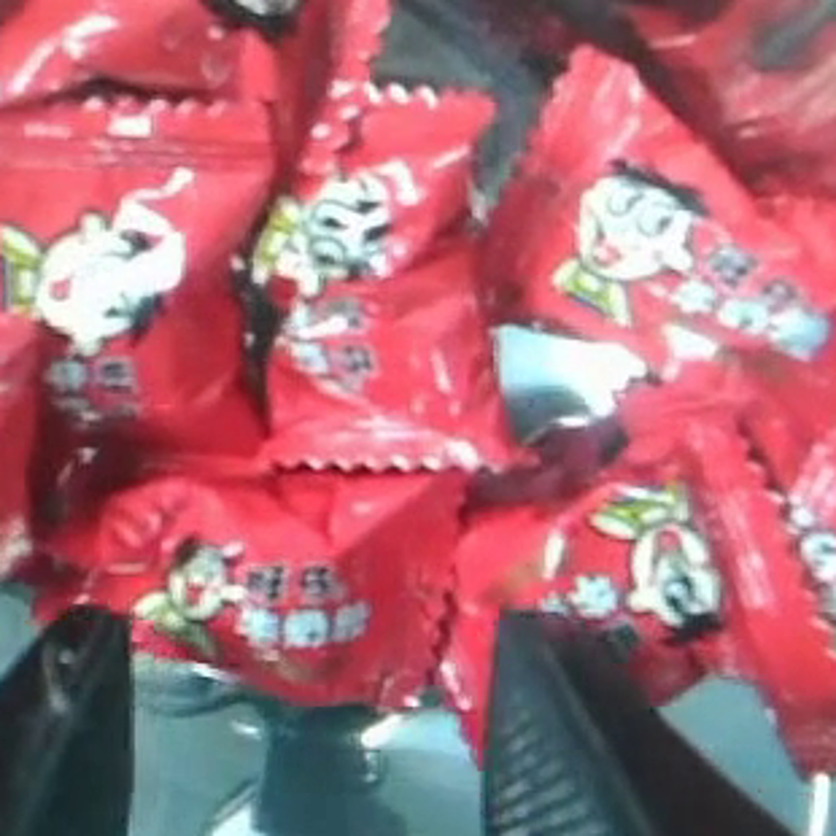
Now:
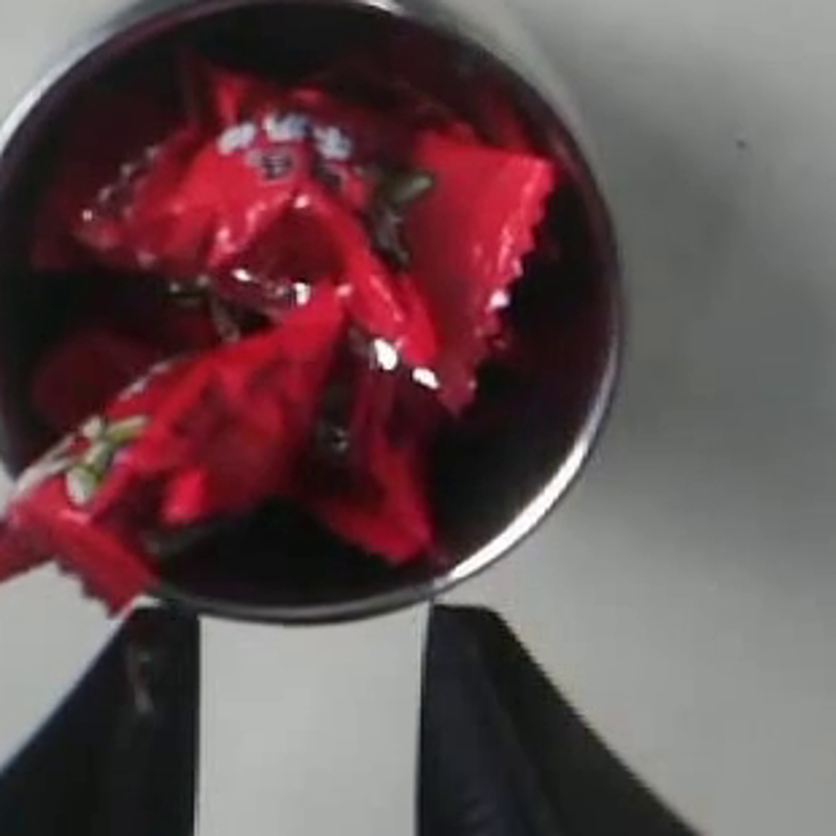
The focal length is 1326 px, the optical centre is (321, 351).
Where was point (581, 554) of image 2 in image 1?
out of view
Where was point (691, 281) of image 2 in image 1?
out of view
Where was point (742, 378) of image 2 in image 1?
out of view
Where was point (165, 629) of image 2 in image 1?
on the gripper
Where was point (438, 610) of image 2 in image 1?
on the gripper
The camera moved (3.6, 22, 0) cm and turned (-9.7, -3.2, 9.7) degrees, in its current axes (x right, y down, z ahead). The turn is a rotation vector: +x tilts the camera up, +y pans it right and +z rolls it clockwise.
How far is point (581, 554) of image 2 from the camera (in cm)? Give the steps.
Same point in image 1: out of view, so can't triangulate
Estimated depth ≈ 21.7 cm
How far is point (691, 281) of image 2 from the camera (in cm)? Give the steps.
Same point in image 1: out of view, so can't triangulate
Estimated depth ≈ 20.2 cm
